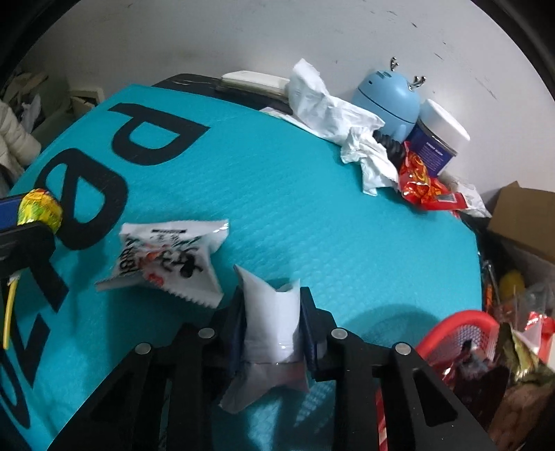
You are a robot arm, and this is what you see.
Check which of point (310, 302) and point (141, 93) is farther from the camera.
Point (141, 93) is farther.
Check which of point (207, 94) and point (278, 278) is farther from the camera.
Point (207, 94) is farther.
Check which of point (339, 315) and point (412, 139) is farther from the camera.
Point (412, 139) is farther.
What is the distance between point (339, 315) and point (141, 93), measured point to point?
~36.8 centimeters
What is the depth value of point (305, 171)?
Approximately 18.6 centimeters.
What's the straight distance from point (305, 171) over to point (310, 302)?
Approximately 12.6 centimeters.
